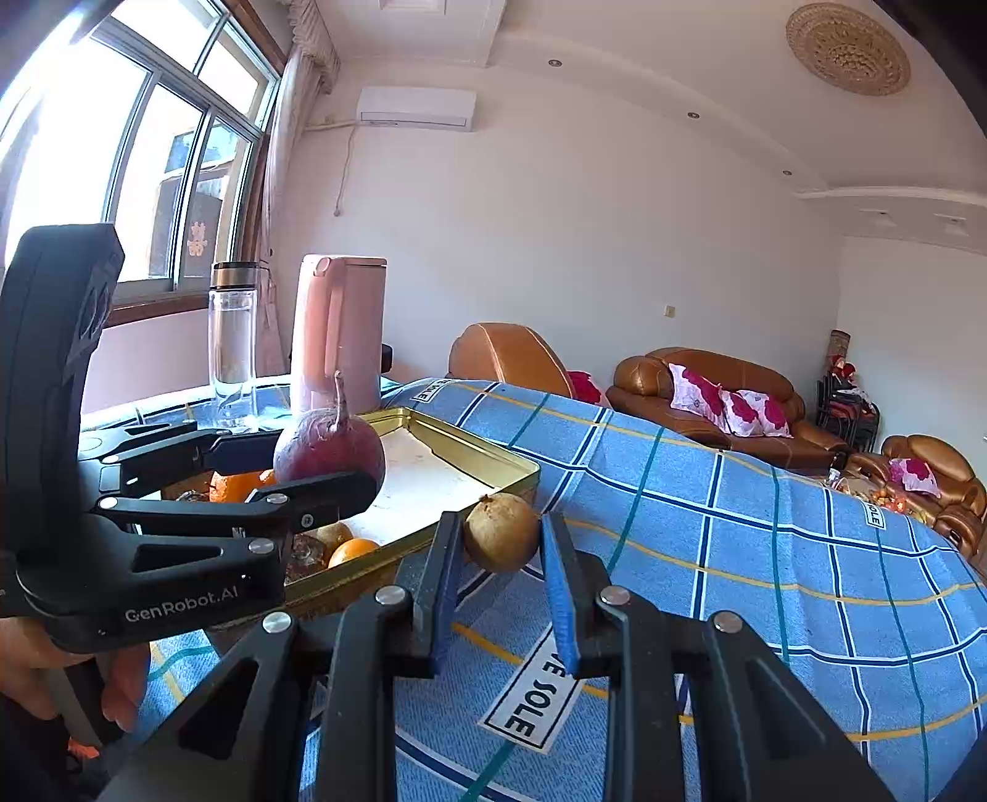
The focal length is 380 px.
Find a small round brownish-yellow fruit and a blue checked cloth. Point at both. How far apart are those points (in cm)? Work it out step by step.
Small round brownish-yellow fruit: at (501, 524), depth ≈ 11.1 cm
Blue checked cloth: at (731, 530), depth ≈ 30.9 cm
Gap across the image ≈ 23.8 cm
Depth gap = 30.9 − 11.1 = 19.8 cm
Total distance = √(gap across the image² + depth gap²) = √(23.8² + 19.8²) = 31.0 cm
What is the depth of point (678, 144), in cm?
217.6
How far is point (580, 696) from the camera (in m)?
0.161
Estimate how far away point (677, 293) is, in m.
2.606
